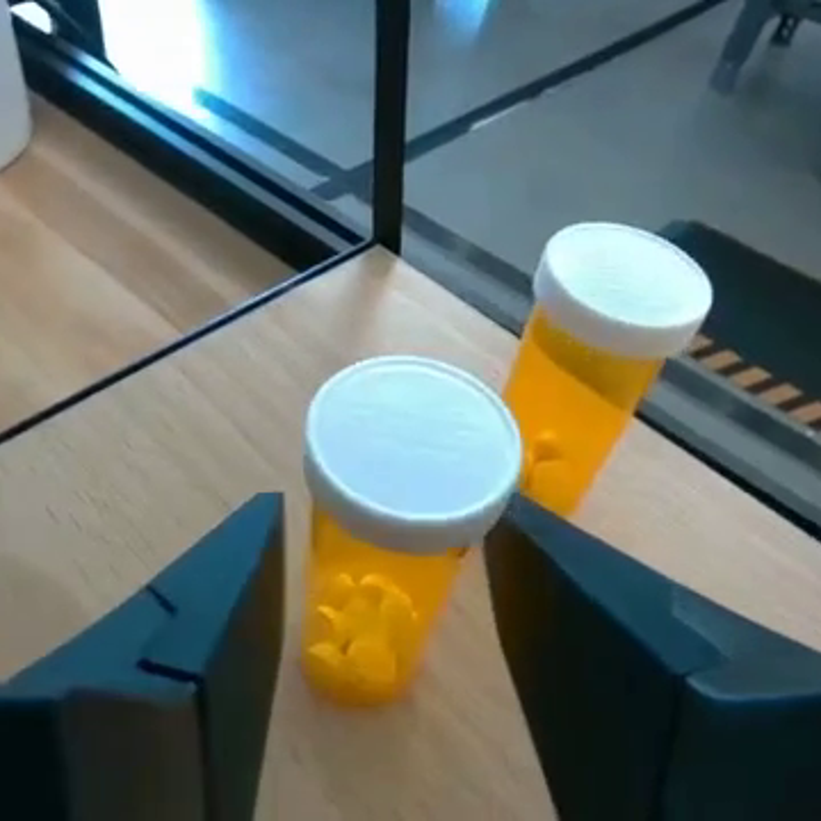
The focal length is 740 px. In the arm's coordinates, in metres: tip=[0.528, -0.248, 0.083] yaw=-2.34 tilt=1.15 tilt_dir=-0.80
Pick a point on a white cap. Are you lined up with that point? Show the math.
White cap: pixel (384, 537)
Going straight down, the gripper lands at: (411, 542)
Error right in the image: about -0.007 m
Error up in the image: about -0.015 m
Image right, in the arm's axes = (cos(yaw), sin(yaw)) = (cos(-2.34), sin(-2.34)) = (-0.696, -0.718)
Image up, in the arm's axes = (-sin(yaw), cos(yaw)) = (0.718, -0.696)
Move = error right * image right + error up * image up = -0.007 * (-0.696, -0.718) + (-0.015) * (0.718, -0.696) = (-0.006, 0.015) m
Goal = tip + move = (0.528, -0.248) + (-0.006, 0.015) = (0.522, -0.233) m
Distance to move = sqrt((-0.006)^2 + 0.015^2) = 0.016 m
Lined up (within 0.02 m)? 0.016 < 0.02, so yes
